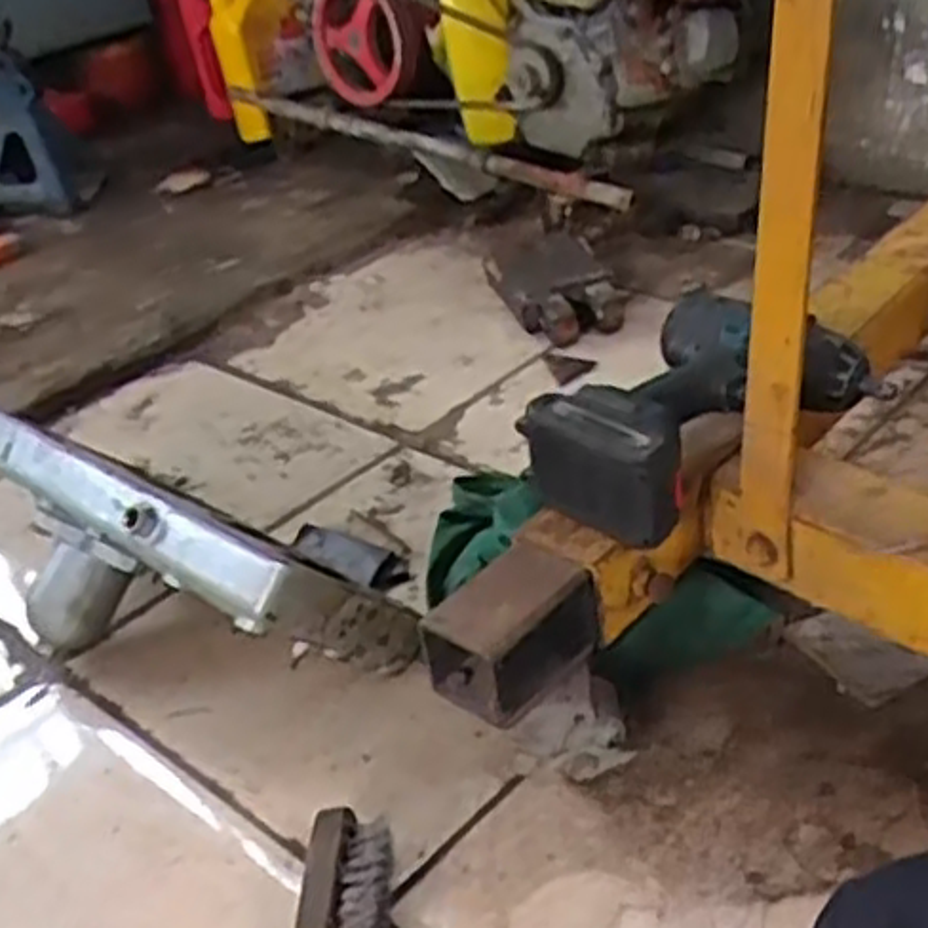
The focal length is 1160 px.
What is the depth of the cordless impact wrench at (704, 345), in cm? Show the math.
Edge pixels: (543, 503), (821, 323)
Real size parallel to the image plane ≈ 23.3 cm
Size in pixels = sqrt((821 - 543)^2 + (503 - 323)^2) = 331 px
Distance = focal length * real size / size in pixels = 1160 * 23.3 / 331 = 81.7 cm
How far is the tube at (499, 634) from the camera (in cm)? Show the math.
Edge pixels: (440, 695), (581, 567)
Real size parallel to the image plane ≈ 12.4 cm
Size in pixels = sqrt((581 - 440)^2 + (695 - 567)^2) = 190 px
Distance = focal length * real size / size in pixels = 1160 * 12.4 / 190 = 75.7 cm
